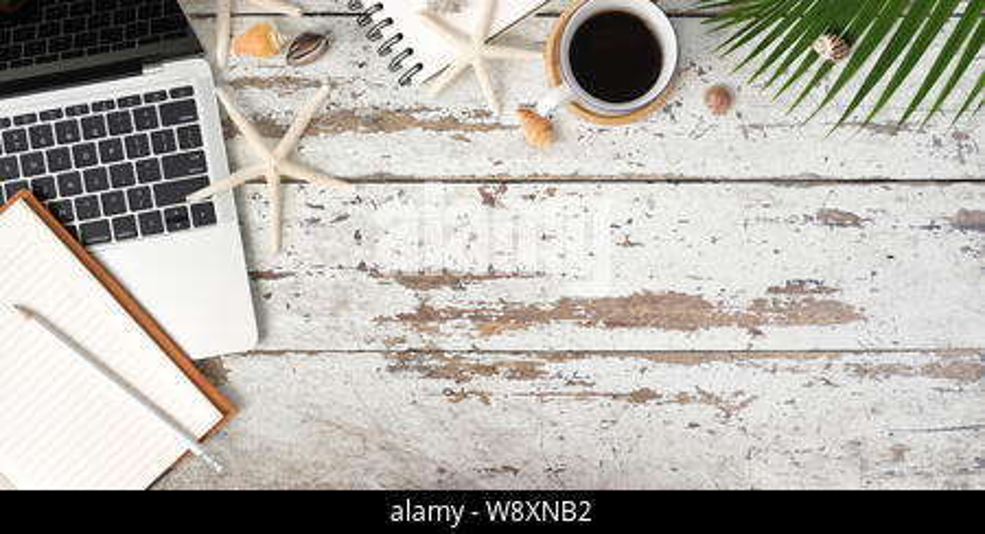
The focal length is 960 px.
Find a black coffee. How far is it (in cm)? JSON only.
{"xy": [616, 57], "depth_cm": 63.7}
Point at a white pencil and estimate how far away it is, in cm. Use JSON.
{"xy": [121, 386], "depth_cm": 66.9}
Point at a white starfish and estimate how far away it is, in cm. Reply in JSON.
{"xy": [272, 160], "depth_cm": 66.7}
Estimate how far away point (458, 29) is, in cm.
66.6
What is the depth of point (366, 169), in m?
0.684
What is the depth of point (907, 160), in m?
0.681
